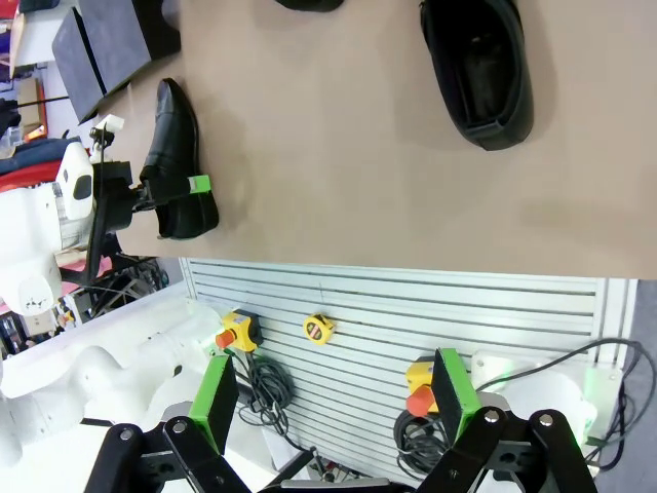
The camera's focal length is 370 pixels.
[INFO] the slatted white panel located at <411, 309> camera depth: 23.6 in.
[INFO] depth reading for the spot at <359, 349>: 27.6 in.
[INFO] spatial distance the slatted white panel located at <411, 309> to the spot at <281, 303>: 12.2 in.
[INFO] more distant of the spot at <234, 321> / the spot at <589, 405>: The spot at <234, 321>.
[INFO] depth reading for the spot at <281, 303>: 31.4 in.
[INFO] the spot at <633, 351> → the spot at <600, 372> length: 2.4 in.
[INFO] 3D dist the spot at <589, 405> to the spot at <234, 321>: 29.3 in.
